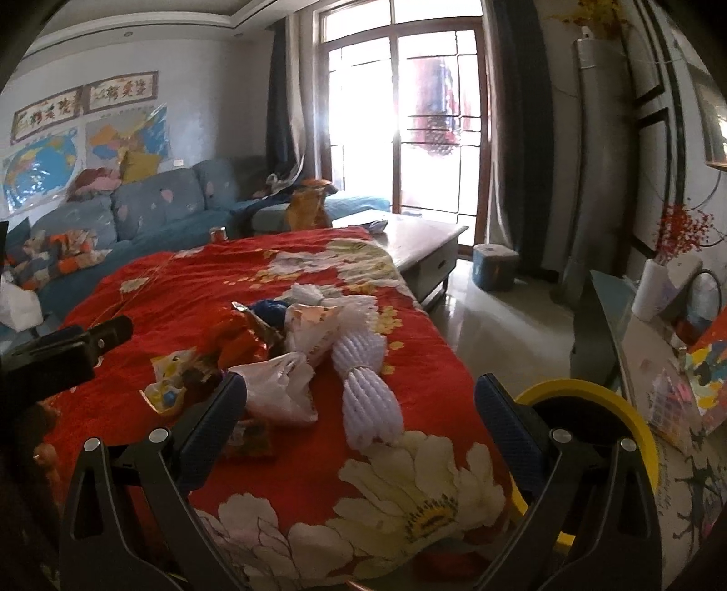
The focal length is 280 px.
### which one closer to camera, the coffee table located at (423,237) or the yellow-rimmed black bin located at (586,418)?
The yellow-rimmed black bin is in front.

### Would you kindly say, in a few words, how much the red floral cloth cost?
The photo can't show its price.

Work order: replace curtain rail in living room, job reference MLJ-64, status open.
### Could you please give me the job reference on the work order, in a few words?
It is MLJ-64.

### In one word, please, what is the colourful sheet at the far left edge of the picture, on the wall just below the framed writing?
Map

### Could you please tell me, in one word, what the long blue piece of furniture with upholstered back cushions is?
Sofa

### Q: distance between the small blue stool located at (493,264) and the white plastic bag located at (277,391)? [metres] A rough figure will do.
Around 1.7 meters.

